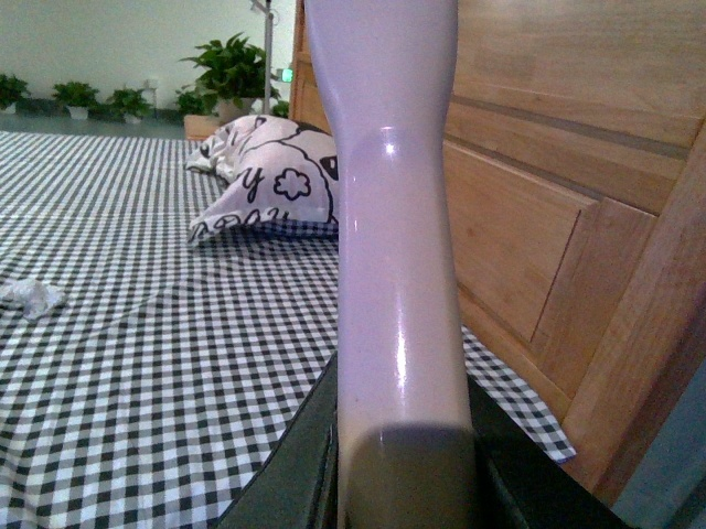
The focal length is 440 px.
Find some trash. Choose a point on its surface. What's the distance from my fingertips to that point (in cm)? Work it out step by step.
Where the fingertips would meet: pixel (387, 368), depth ~ 10.0 cm
Trash: pixel (38, 297), depth ~ 56.8 cm
Ahead = object depth - fingertip depth = 56.8 - 10.0 = 46.8 cm
Right of the fingertips ~ -41.9 cm
Down from the fingertips ~ 1.3 cm
Straight-line distance = sqrt(ahead**2 + right**2 + down**2) = sqrt(46.8**2 + (-41.9)**2 + 1.3**2) = 62.8 cm
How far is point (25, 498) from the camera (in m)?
0.348
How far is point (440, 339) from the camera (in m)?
0.079
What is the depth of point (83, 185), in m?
1.053
